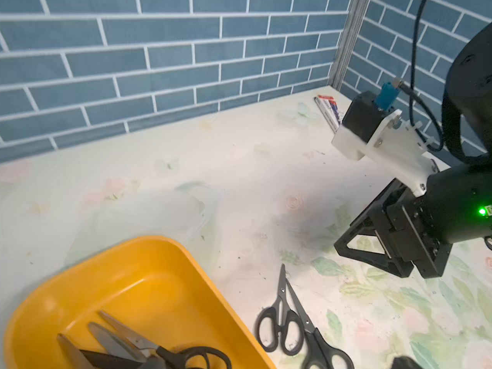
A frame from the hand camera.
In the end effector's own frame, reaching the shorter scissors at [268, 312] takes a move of 1.1 centimeters to the left, 16.8 centimeters down and 18.2 centimeters forward.
